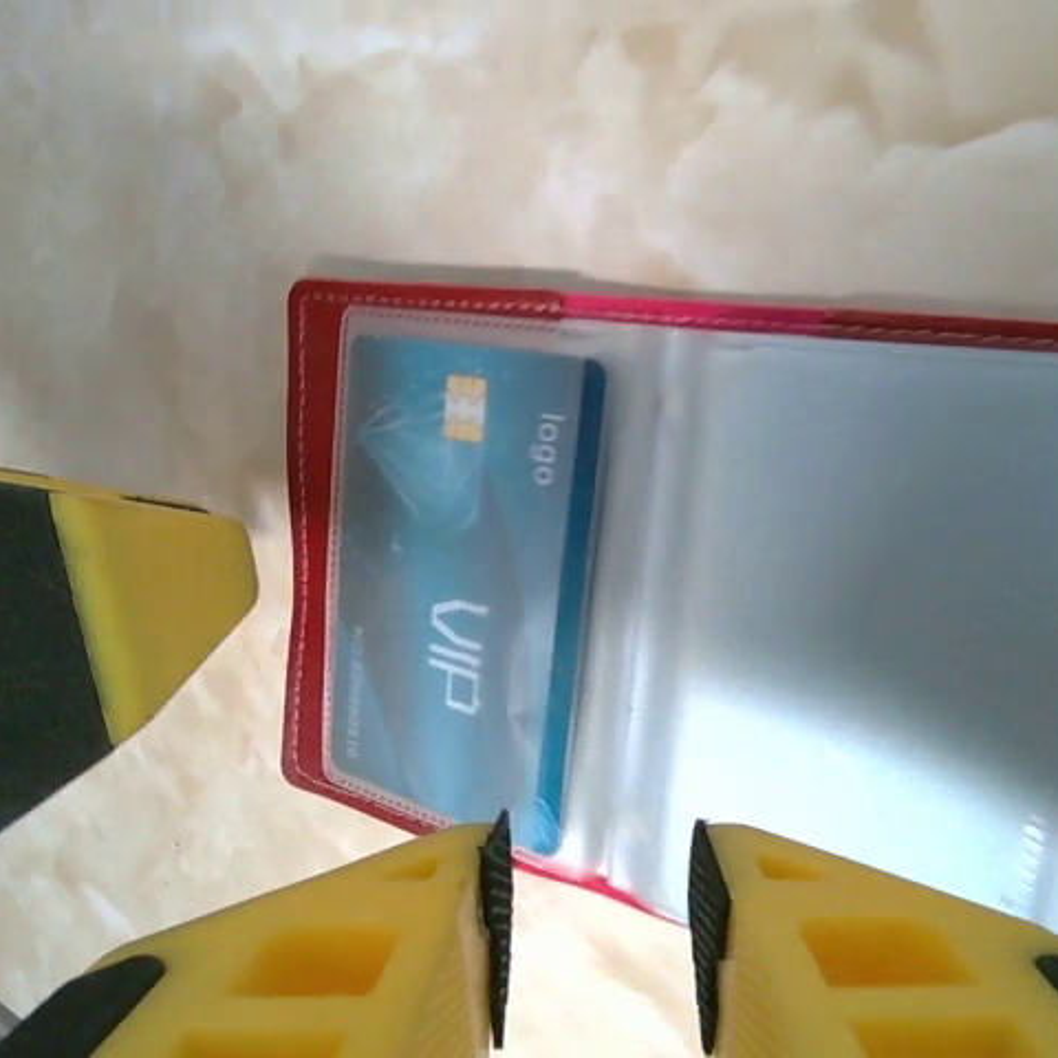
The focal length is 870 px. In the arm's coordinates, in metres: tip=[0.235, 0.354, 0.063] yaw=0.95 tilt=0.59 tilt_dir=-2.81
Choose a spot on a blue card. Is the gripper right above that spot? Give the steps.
Blue card: pixel (468, 596)
Going straight down, the gripper lands at: (747, 730)
Error right in the image ≈ -0.050 m
Error up in the image ≈ 0.018 m
Image right, in the arm's axes = (cos(yaw), sin(yaw)) = (cos(0.95), sin(0.95)) = (0.582, 0.813)
Image up, in the arm's axes = (-sin(yaw), cos(yaw)) = (-0.813, 0.582)
Move = error right × image right + error up × image up = -0.050 × (0.582, 0.813) + 0.018 × (-0.813, 0.582) = (-0.044, -0.030) m
Target = tip + move = (0.235, 0.354) + (-0.044, -0.030) = (0.191, 0.324) m
Distance to move = √((-0.044)² + (-0.030)²) = 0.053 m
Lined up (within 0.02 m)? 0.053 ≥ 0.02, so no
